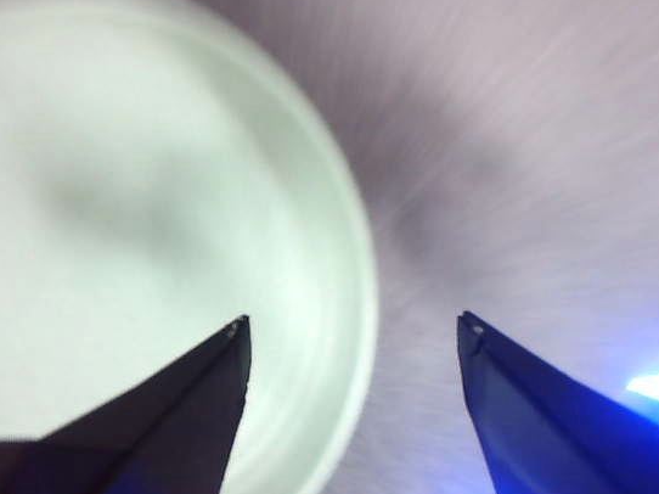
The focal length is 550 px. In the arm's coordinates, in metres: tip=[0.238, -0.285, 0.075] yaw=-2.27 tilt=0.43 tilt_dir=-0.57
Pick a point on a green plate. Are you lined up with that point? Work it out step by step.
Green plate: pixel (140, 234)
Going straight down, the gripper lands at: (364, 312)
Offset right in the picture: about -0.080 m
Offset up in the picture: about 0.027 m
Picture right, in the arm's axes = (cos(yaw), sin(yaw)) = (cos(-2.27), sin(-2.27)) = (-0.644, -0.765)
Picture up, in the arm's axes = (-sin(yaw), cos(yaw)) = (0.765, -0.644)
Move = offset right * picture right + offset up * picture up = -0.080 * (-0.644, -0.765) + 0.027 * (0.765, -0.644) = (0.072, 0.044) m
Target = tip + move = (0.238, -0.285) + (0.072, 0.044) = (0.310, -0.241) m
Distance to move = sqrt(0.072^2 + 0.044^2) = 0.084 m
Lined up (within 0.02 m)? 0.084 >= 0.02, so no
